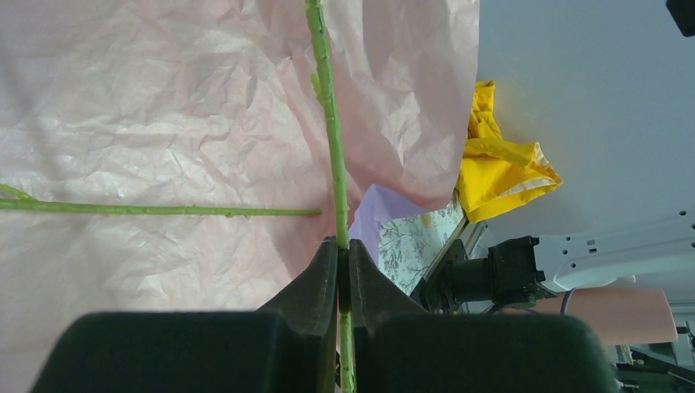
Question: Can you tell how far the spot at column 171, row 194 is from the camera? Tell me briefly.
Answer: The spot at column 171, row 194 has a depth from the camera of 23.2 centimeters.

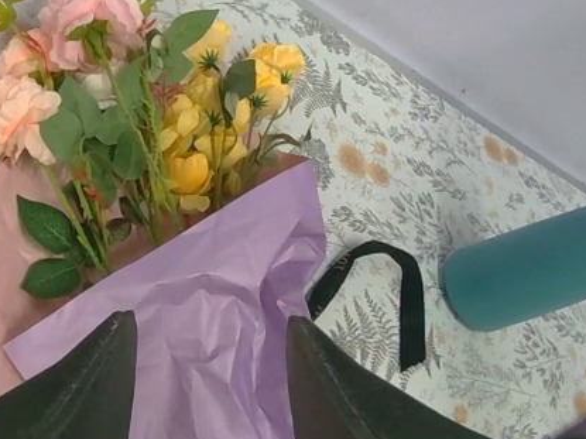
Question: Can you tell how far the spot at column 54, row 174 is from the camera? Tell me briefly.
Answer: The spot at column 54, row 174 has a depth from the camera of 42.2 centimeters.

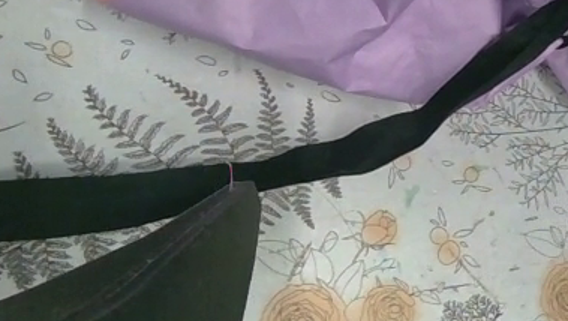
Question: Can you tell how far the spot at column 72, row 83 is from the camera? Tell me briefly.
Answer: The spot at column 72, row 83 has a depth from the camera of 29.3 centimeters.

